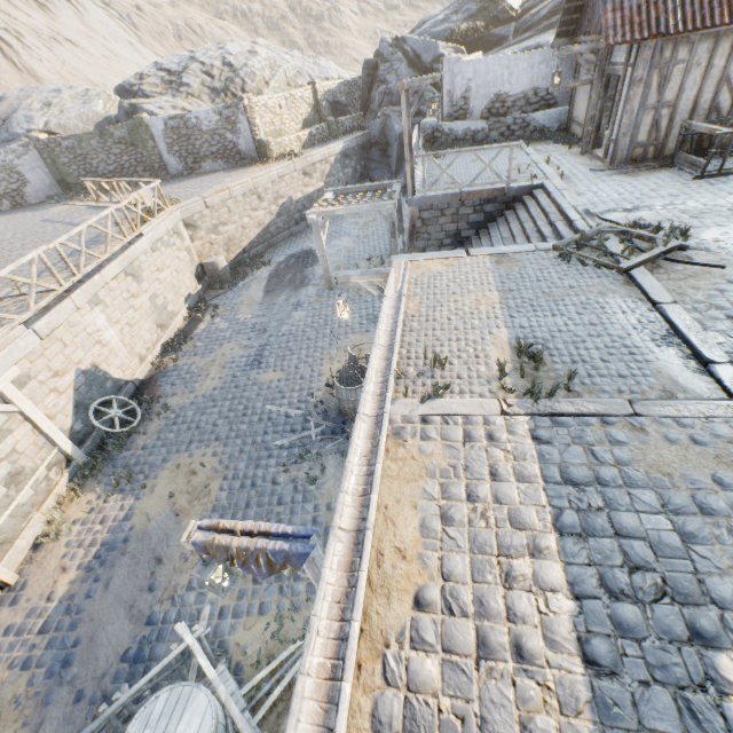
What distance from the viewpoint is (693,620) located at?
2.69m

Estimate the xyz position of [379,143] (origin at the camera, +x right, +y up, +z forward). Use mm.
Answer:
(848, 14350, 23609)

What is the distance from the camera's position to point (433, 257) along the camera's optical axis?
8.16 m

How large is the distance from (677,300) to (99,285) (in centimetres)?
1350

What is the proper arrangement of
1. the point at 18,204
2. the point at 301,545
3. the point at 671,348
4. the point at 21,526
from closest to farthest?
the point at 301,545 → the point at 671,348 → the point at 21,526 → the point at 18,204

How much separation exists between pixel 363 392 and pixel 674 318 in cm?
455

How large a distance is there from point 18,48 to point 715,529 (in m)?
65.0

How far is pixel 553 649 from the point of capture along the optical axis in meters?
2.68

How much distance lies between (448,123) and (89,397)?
17277 mm

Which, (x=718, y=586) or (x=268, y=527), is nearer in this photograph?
(x=718, y=586)

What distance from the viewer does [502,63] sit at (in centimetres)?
1472

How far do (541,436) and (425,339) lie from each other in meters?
2.38

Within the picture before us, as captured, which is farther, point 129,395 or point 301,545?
point 129,395

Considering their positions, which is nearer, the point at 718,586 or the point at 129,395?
the point at 718,586

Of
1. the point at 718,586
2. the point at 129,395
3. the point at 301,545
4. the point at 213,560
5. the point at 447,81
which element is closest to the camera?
the point at 718,586

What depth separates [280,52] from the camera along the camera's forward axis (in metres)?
31.8

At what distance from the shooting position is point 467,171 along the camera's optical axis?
13273mm

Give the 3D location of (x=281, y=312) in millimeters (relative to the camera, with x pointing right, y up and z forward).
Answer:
(-3283, 2093, 14102)

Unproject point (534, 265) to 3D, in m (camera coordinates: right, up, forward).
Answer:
(3.31, 2.00, 7.23)

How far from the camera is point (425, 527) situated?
11.5 ft

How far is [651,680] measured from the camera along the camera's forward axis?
248 cm

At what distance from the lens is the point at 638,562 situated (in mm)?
3025

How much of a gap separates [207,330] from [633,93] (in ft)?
49.1
